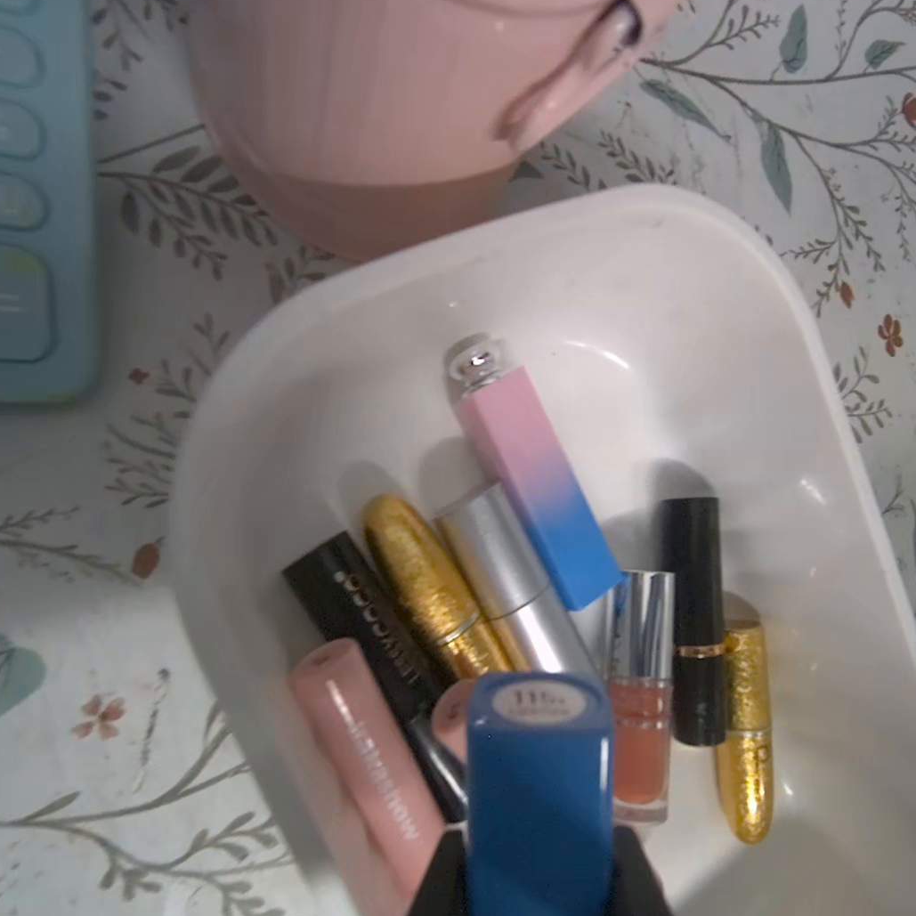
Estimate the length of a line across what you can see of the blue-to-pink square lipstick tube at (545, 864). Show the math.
Physical span ≈ 1.7 cm
Edges: (467, 864), (612, 864)
Span in pixels = 612 − 467 = 145 px
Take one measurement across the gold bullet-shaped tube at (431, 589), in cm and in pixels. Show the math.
Physical span ≈ 1.8 cm
Edges: (401, 607), (460, 574)
Span in pixels = √((460 − 401)² + (607 − 574)²) = 68 px
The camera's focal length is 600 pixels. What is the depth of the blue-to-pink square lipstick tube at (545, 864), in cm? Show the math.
Distance = focal length × physical span ÷ span in pixels = 600 × 1.7 ÷ 145 = 7.0 cm
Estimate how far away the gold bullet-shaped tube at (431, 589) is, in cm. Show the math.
Distance = focal length × physical span ÷ span in pixels = 600 × 1.8 ÷ 68 = 15.9 cm
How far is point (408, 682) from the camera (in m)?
0.155
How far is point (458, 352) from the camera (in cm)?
17.3
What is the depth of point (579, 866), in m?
0.071
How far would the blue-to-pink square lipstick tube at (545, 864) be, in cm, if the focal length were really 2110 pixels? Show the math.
Distance = focal length × physical span ÷ span in pixels = 2110 × 1.7 ÷ 145 = 24.7 cm
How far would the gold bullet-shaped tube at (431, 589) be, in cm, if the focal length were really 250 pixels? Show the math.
Distance = focal length × physical span ÷ span in pixels = 250 × 1.8 ÷ 68 = 6.6 cm
